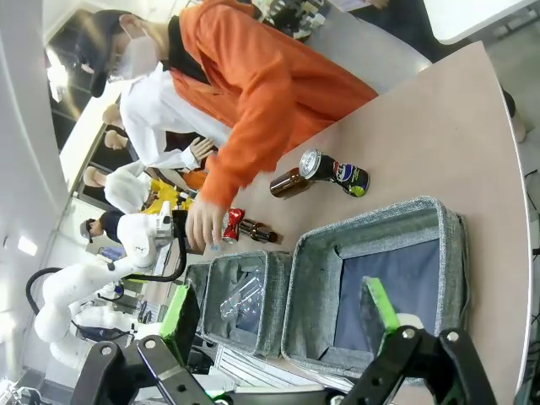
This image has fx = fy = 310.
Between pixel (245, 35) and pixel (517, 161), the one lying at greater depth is pixel (245, 35).
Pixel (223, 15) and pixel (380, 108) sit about 0.413 metres from each other.
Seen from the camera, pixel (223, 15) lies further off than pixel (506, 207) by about 0.292 metres.
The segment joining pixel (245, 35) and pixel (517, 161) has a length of 0.582 metres.
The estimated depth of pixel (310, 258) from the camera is 0.546 metres.
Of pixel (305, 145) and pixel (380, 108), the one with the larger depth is pixel (305, 145).
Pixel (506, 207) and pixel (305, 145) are 0.603 metres apart.
